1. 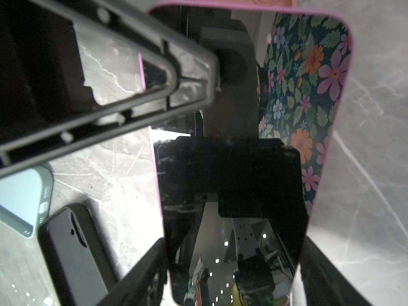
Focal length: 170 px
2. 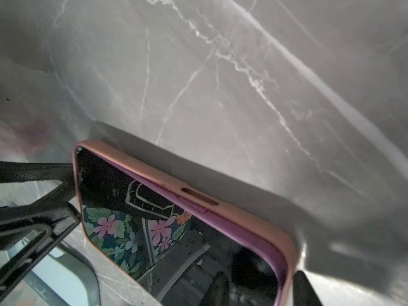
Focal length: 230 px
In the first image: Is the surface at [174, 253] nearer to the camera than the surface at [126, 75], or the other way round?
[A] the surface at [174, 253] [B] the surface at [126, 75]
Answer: [A]
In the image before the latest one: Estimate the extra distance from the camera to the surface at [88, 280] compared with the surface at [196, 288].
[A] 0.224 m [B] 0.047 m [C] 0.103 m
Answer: [C]
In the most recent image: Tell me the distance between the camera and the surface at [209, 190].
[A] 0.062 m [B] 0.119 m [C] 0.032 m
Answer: [B]
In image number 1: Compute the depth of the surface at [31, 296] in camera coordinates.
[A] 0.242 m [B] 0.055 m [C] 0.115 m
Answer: [A]
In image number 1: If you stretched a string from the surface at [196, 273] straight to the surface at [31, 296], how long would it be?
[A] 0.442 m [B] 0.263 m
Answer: [B]
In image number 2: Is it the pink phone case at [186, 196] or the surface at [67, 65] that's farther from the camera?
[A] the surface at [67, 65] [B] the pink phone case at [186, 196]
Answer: [A]
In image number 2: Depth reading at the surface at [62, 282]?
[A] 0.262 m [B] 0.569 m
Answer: [A]
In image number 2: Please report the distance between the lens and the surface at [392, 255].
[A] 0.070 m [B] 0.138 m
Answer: [A]
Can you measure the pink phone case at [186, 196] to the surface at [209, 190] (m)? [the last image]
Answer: 0.012 m
